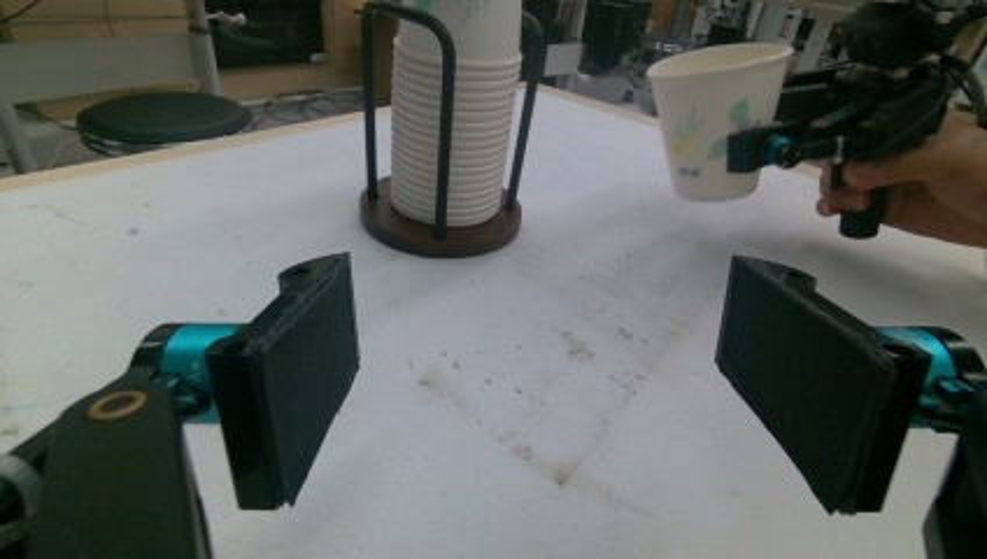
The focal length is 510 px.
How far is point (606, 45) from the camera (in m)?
3.49
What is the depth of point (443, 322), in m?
0.25
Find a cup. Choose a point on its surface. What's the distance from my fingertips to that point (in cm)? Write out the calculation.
Where the fingertips would meet: pixel (537, 313), depth ≈ 11.4 cm
Cup: pixel (718, 82), depth ≈ 27.6 cm
Ahead = object depth − fingertip depth = 27.6 − 11.4 = 16.2 cm
Right of the fingertips ≈ 11.4 cm
Down from the fingertips ≈ -11.6 cm
Straight-line distance = √(ahead² + right² + down²) = √(16.2² + 11.4² + (-11.6)²) = 23.0 cm
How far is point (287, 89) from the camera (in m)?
2.64
